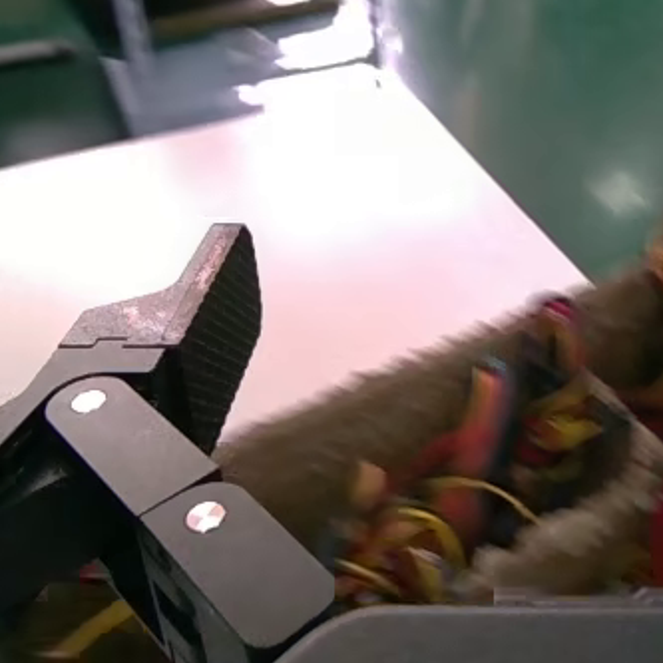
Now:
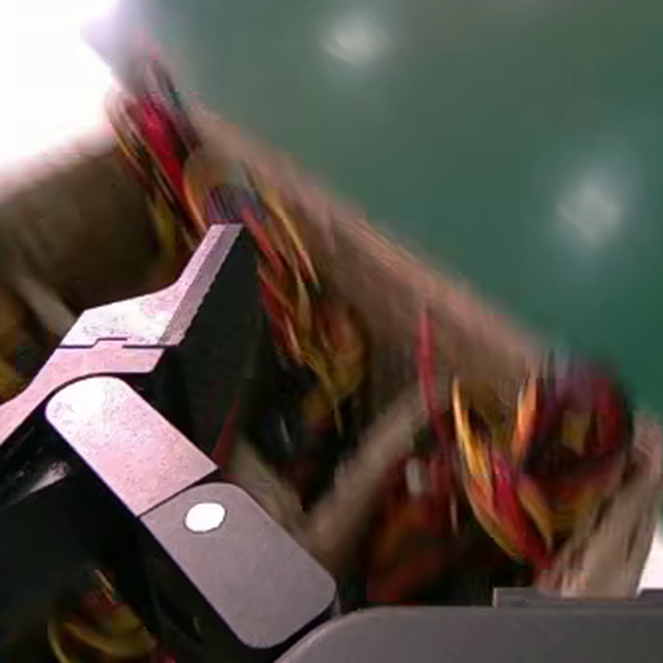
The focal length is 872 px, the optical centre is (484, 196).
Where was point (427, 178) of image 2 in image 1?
out of view
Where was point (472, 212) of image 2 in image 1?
out of view
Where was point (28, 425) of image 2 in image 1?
on the gripper
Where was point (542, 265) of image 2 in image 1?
out of view
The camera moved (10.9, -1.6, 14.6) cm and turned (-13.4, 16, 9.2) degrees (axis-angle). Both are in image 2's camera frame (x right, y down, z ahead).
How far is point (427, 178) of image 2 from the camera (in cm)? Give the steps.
In image 1: out of view, so can't triangulate
Depth ≈ 148.8 cm
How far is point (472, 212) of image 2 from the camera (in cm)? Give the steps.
In image 1: out of view, so can't triangulate
Depth ≈ 144.9 cm
